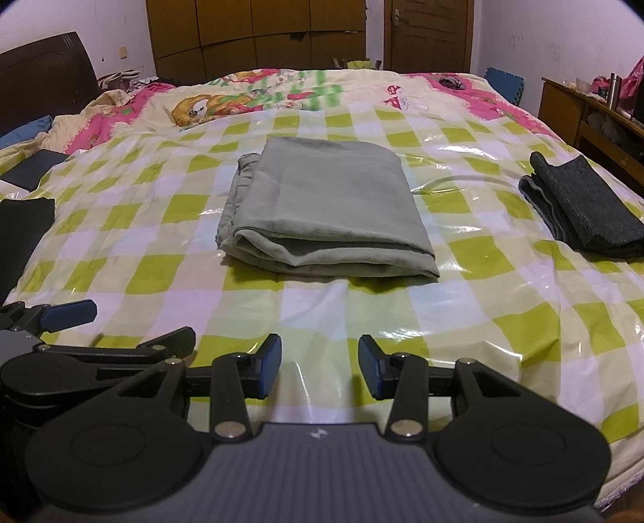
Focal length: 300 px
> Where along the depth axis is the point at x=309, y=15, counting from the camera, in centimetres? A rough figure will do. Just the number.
159
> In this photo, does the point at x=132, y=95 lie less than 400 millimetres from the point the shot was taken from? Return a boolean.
false
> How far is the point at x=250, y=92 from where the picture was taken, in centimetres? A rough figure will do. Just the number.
87
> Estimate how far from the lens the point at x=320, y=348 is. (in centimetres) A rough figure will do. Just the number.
20
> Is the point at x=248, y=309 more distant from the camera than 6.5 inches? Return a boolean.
true
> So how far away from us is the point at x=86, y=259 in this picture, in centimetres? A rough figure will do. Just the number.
30
